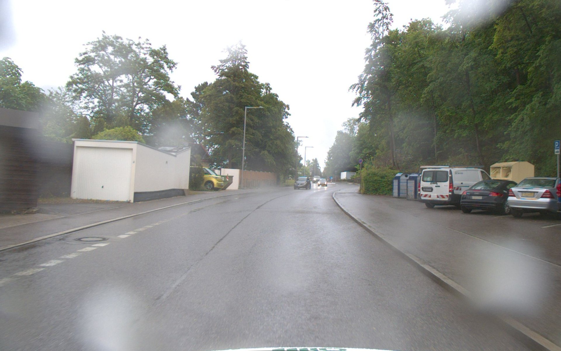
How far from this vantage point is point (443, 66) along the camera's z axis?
35.9m

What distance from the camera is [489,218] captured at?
16508 millimetres

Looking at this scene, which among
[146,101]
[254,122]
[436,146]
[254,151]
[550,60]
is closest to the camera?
[550,60]

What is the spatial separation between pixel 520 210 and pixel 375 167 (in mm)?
26066

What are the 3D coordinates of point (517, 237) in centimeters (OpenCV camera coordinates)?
(556, 149, 1130)

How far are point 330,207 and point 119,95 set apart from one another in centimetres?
3603

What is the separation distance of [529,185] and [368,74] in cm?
3098

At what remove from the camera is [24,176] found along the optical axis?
47.0 feet

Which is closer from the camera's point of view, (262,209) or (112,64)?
(262,209)

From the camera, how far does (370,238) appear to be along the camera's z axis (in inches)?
466

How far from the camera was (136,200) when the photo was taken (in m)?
21.0

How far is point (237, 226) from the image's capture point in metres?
13.8

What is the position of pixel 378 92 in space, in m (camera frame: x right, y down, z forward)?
(8.14, -6.69, 41.23)

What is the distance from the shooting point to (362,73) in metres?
43.3

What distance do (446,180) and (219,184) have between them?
2175 centimetres

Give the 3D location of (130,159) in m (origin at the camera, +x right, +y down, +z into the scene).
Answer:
(-6.93, -0.57, 21.17)

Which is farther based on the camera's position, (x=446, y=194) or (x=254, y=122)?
(x=254, y=122)

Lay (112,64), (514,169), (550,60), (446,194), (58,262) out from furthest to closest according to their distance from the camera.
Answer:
(112,64)
(550,60)
(514,169)
(446,194)
(58,262)

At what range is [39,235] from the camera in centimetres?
1022

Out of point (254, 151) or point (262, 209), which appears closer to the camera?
point (262, 209)

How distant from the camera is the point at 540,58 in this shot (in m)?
23.7

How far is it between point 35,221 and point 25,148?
2933 mm

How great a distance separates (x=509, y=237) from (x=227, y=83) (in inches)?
2127
